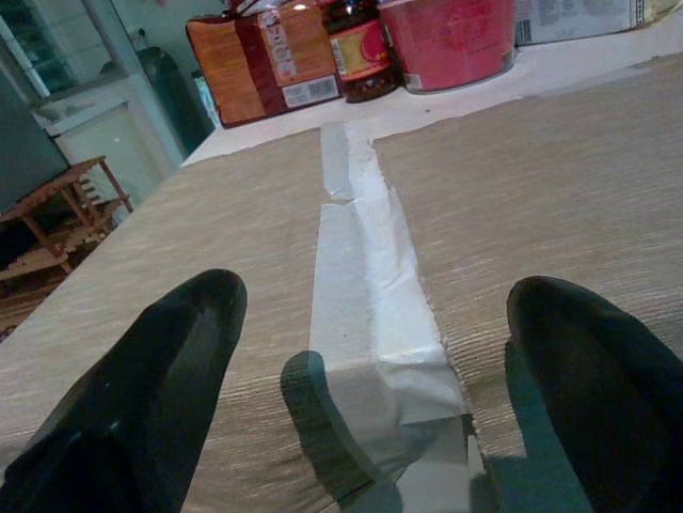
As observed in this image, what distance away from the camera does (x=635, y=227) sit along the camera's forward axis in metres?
0.152

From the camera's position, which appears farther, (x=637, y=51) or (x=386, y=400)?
(x=637, y=51)

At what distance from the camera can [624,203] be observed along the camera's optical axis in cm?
16.6

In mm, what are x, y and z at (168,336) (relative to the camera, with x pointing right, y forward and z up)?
(-30, 72, -13)

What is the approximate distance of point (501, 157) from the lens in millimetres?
237

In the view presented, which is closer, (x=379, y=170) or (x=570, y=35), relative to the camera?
(x=379, y=170)

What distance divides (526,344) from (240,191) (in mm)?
260

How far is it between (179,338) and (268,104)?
0.493 m

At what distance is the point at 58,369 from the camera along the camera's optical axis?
0.184 m

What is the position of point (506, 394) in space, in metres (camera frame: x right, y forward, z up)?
(0.049, 0.131, -0.042)

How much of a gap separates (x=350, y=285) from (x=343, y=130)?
241 mm

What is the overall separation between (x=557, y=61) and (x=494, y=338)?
1.127 ft

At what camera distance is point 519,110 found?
0.961ft

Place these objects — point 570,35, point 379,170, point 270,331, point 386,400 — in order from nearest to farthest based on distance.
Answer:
point 386,400 < point 270,331 < point 379,170 < point 570,35

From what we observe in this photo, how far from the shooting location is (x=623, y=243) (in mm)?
147

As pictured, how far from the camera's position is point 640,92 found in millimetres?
257

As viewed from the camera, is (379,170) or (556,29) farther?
(556,29)

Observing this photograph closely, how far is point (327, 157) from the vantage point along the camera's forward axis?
327mm

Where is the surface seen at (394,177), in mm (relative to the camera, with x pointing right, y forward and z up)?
(29, 256, 46)

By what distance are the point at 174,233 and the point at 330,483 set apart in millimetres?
191

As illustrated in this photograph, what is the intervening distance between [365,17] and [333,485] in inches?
16.26

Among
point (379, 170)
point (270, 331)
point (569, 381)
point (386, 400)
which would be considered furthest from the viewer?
point (379, 170)

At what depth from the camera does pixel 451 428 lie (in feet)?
0.481
